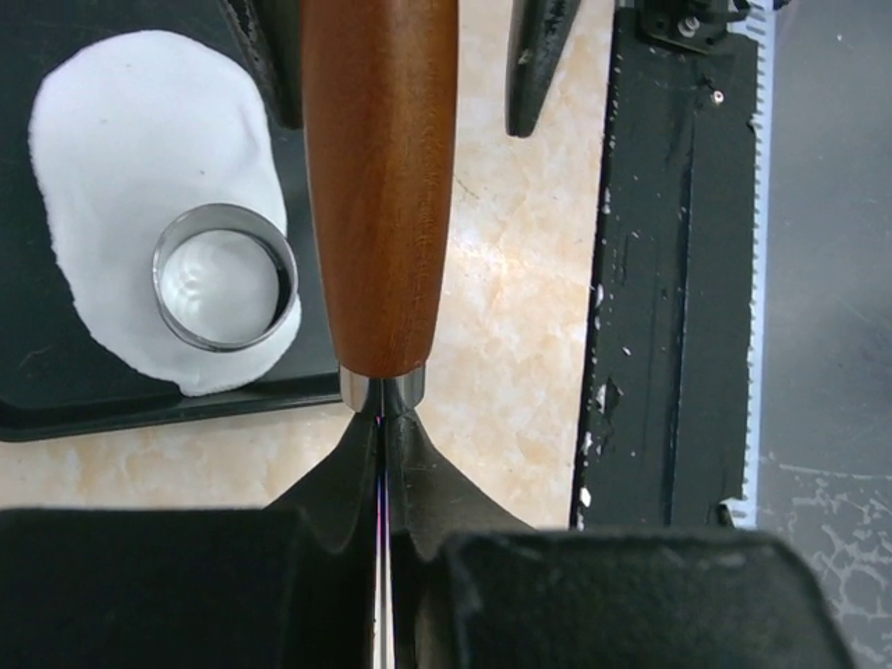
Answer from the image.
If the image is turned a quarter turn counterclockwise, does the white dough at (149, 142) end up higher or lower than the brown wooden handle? lower
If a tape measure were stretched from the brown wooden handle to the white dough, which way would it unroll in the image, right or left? left
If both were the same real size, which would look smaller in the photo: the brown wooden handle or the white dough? the white dough
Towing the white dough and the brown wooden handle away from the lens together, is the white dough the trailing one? no
